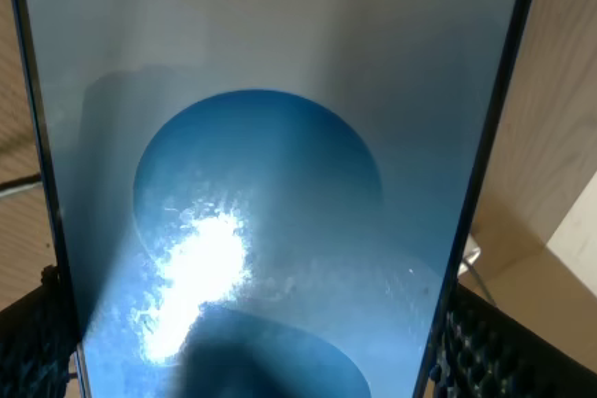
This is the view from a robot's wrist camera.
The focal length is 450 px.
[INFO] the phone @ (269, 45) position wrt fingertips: Right by 3mm / up by 57mm / back by 2mm
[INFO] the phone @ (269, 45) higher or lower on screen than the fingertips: Higher
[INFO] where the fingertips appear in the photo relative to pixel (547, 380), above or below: Above
